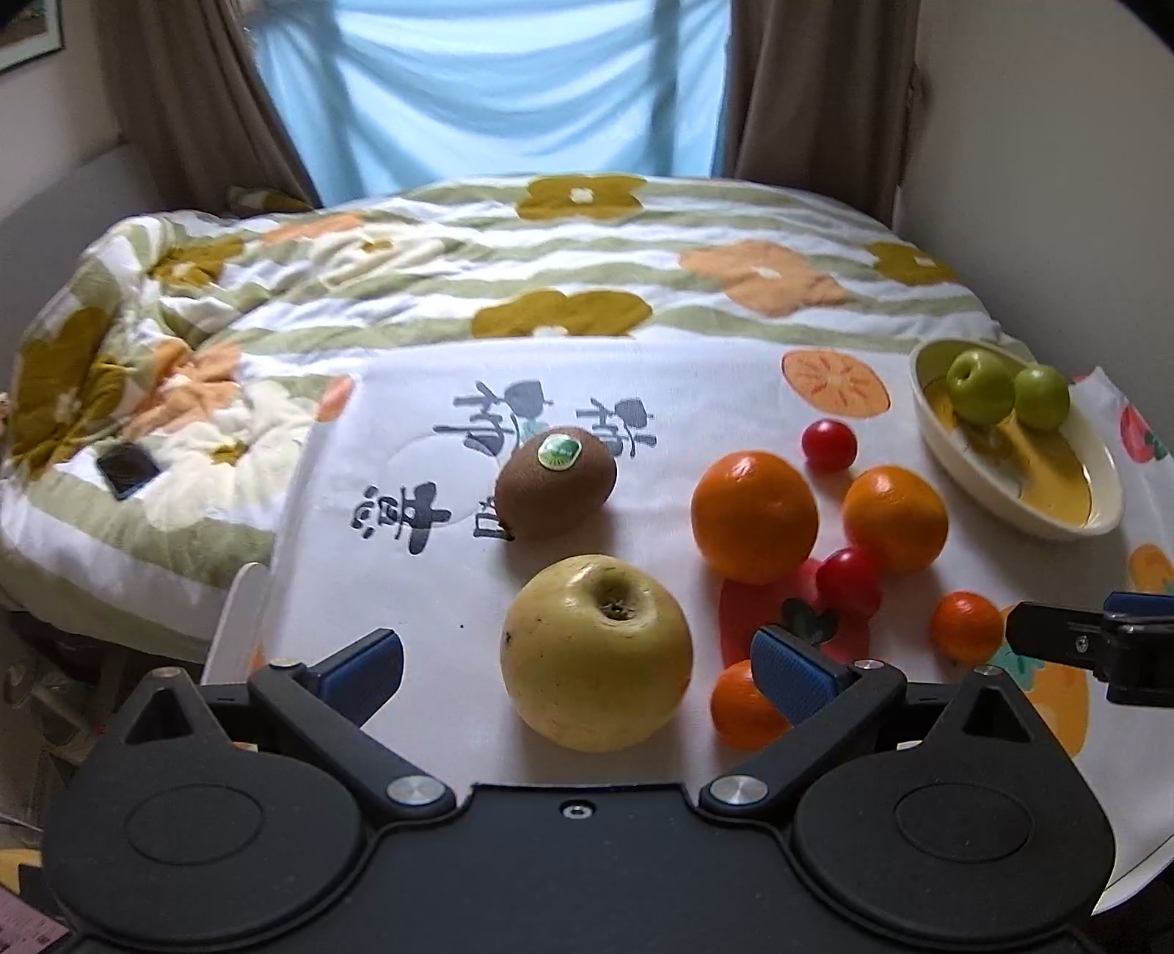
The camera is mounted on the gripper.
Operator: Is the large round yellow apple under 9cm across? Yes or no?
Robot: yes
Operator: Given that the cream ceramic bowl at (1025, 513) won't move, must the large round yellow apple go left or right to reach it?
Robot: right
